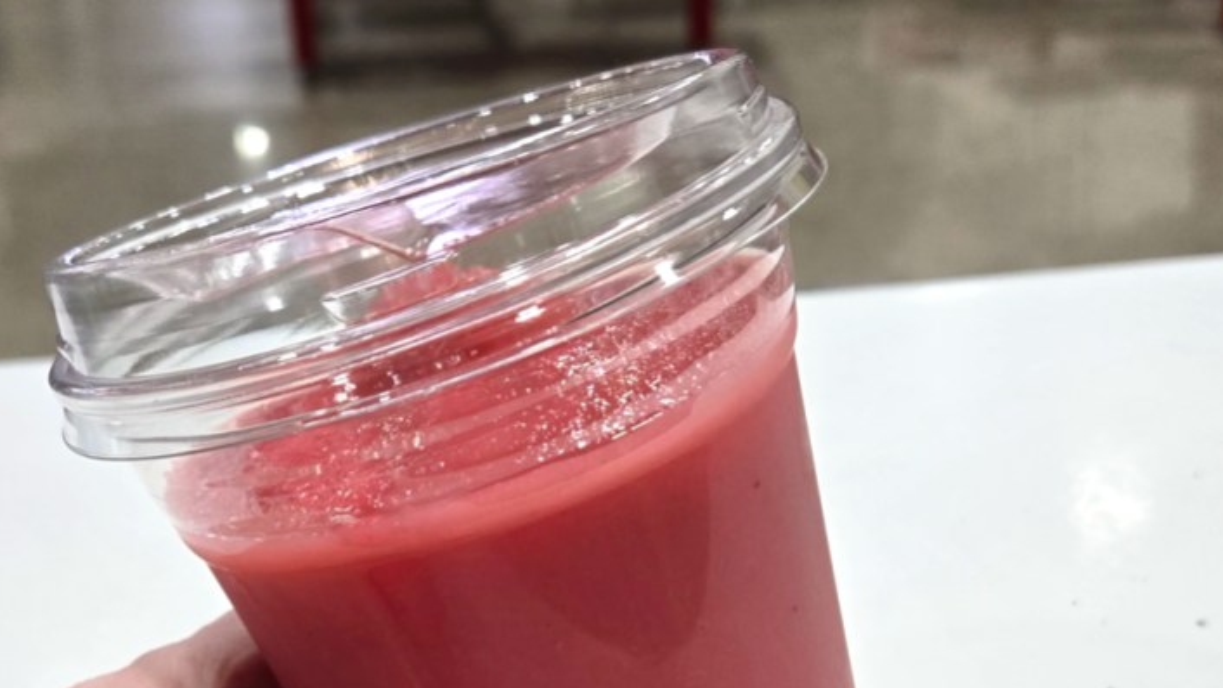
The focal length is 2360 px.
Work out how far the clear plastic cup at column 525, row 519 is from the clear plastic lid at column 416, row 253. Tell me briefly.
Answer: Approximately 0.040 m.
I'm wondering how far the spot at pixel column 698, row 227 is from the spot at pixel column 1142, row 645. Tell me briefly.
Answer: Straight line: 0.157 m.
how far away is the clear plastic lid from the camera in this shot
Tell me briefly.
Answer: Looks like 0.300 m.
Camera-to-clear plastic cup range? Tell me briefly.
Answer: Depth: 0.285 m.
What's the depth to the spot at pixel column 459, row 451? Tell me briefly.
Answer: 0.286 m, roughly.
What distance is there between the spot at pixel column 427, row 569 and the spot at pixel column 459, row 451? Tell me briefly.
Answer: Just about 0.015 m.
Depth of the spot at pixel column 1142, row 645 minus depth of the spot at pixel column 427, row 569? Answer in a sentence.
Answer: My estimate is 0.124 m.
